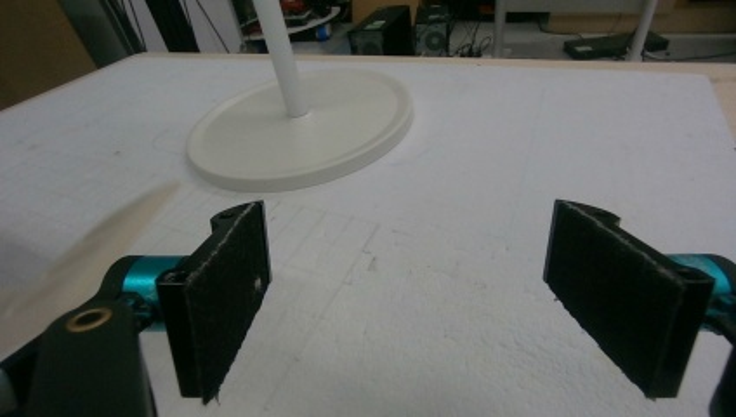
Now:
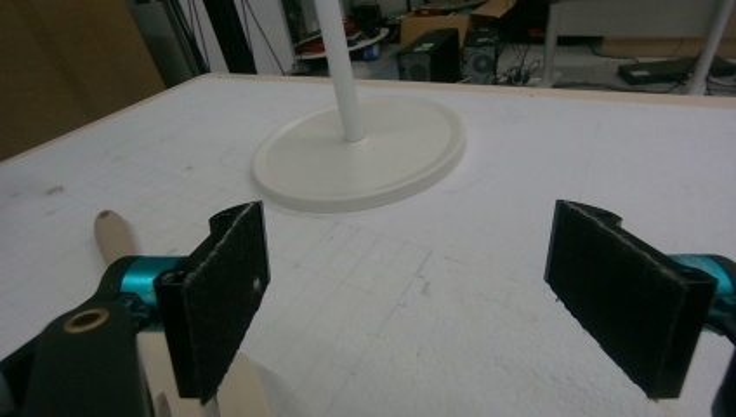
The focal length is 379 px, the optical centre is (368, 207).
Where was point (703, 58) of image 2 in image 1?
[639, 33]
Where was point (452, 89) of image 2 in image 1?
[398, 61]
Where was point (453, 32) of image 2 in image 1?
[405, 9]
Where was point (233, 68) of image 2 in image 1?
[172, 47]
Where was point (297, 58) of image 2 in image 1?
[245, 39]
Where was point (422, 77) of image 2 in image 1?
[375, 55]
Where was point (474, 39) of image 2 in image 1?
[425, 16]
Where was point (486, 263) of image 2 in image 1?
[435, 233]
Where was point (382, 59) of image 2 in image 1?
[335, 39]
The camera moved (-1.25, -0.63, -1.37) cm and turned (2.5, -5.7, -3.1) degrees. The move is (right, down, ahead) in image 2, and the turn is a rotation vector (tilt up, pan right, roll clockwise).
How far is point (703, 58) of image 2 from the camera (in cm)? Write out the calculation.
Match in image 1: (639, 33)
Lens distortion: small
Corrected for the turn = (639, 33) rotated by (-2.5, 5.7, 3.1) degrees = (704, 56)
Parallax in y = 56 − 58 = -2 px, too small to triangulate
Estimated depth ≈ 143.4 cm
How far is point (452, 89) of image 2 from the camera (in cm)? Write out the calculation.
Match in image 1: (398, 61)
Lens distortion: small
Corrected for the turn = (398, 61) rotated by (-2.5, 5.7, 3.1) degrees = (443, 81)
Parallax in x = 443 − 452 = -9 px, too small to triangulate
Estimated depth ≈ 46.3 cm
